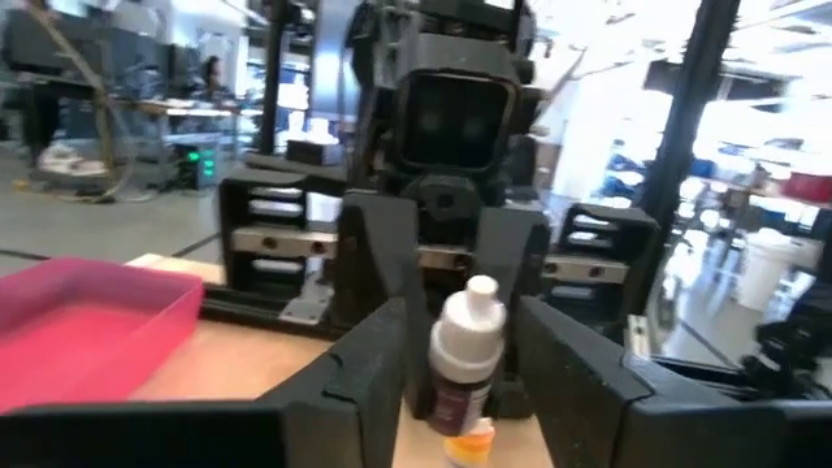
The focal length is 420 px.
With y measured upward from the image's bottom edge, is the y of the yellow bottle seen at <466, 449> greater than the y of the small dropper bottle seen at <466, 333>?

no

Using a camera frame where z increases straight out from the lens, is the z value of the yellow bottle seen at <466, 449> smaller than that of the small dropper bottle seen at <466, 333>?

no

Would a depth camera at this viewpoint give the small dropper bottle seen at <466, 333> a greater depth reading than the yellow bottle seen at <466, 449>?

no

